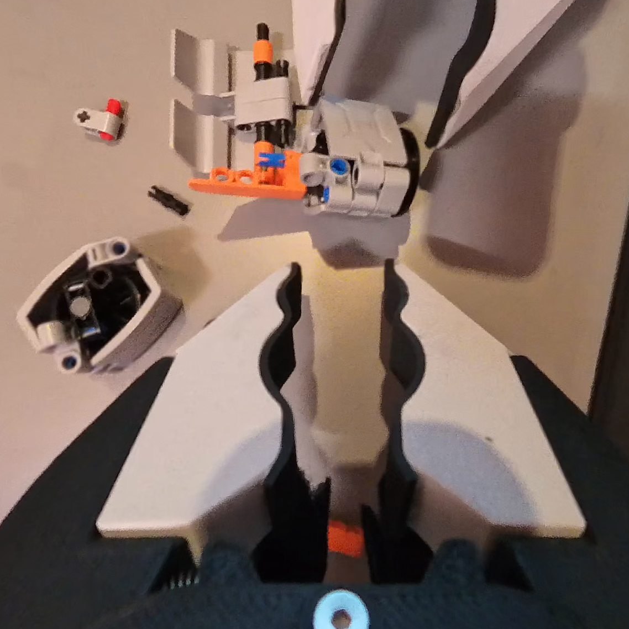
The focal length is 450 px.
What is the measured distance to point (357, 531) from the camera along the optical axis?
0.534 feet

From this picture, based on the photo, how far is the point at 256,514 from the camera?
2.78 inches

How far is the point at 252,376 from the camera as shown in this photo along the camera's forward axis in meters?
0.090

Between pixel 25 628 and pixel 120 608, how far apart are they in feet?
0.035

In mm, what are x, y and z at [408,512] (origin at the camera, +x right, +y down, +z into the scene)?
(16, 32, 72)

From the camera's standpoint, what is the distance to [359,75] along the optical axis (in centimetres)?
18.1

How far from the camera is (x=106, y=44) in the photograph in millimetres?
190

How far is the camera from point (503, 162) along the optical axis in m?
0.173

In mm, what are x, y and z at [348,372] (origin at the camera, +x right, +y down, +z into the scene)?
(15, 22, 172)

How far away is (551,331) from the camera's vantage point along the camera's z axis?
0.166 metres

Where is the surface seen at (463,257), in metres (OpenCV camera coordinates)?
(0.060, -0.023, 0.172)

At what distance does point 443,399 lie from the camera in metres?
0.082

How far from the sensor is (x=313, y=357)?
17.4 centimetres
